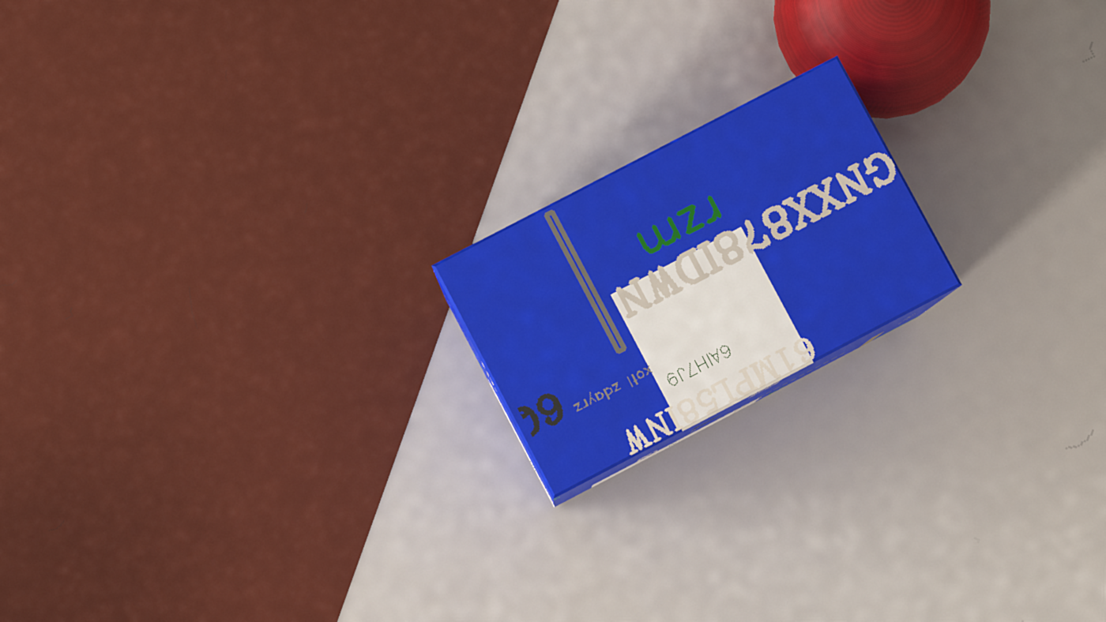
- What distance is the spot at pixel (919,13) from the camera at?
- 71.0 cm
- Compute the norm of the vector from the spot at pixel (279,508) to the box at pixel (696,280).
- 15.9 cm
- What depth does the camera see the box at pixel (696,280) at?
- 67.2 cm
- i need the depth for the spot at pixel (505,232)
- 67.4 cm
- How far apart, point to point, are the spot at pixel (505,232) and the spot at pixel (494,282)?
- 1.4 cm
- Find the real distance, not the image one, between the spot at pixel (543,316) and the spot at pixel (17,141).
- 19.2 cm
